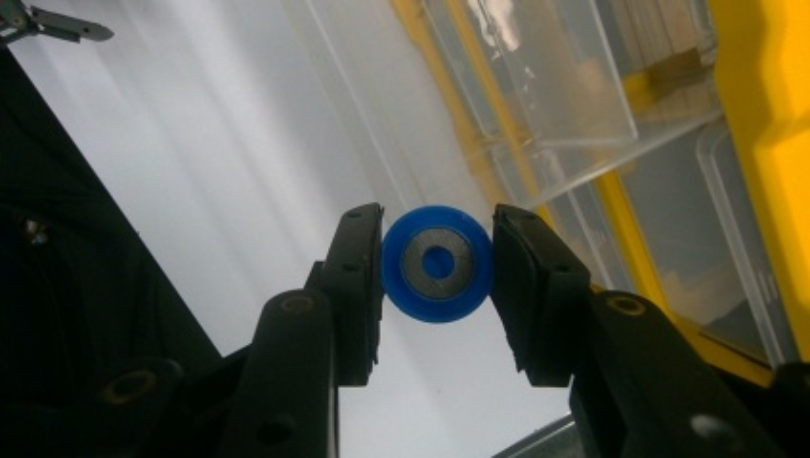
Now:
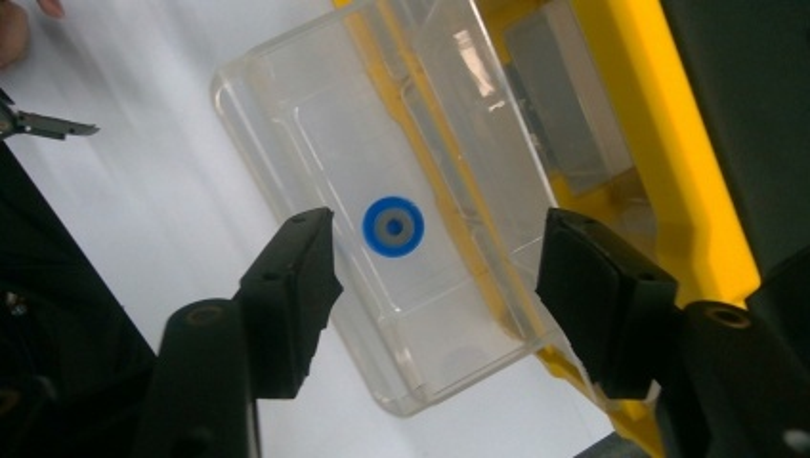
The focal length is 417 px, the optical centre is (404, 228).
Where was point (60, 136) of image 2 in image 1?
[74, 38]
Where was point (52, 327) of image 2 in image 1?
[71, 255]
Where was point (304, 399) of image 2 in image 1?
hidden
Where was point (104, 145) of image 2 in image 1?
[115, 60]
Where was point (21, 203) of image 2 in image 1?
[37, 126]
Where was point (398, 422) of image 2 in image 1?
[412, 359]
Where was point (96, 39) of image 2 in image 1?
out of view
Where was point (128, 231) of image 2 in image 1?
[142, 154]
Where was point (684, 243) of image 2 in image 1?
[751, 48]
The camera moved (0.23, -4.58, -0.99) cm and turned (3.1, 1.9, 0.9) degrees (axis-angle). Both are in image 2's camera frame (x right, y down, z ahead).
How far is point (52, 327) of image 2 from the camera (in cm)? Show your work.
Same point in image 1: (71, 255)
Lens distortion: small
Corrected for the turn = (71, 255) rotated by (-3.1, -1.9, -0.9) degrees = (46, 284)
Disparity in y = 284 - 327 = -43 px
Pixels from centre = 284 - 228 = 56 px
Depth = (focal length * move down - pixels from centre * move ahead) / disparity = (417 * (-4.58) - 56 * (-0.99)) / (-43) = (-1909.86 - (-55.44)) / (-43) = -1854.42 / (-43) = 43.1 cm
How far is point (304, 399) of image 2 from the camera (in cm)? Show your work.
Same point in image 1: hidden, so can't triangulate
Depth ≈ 42.9 cm
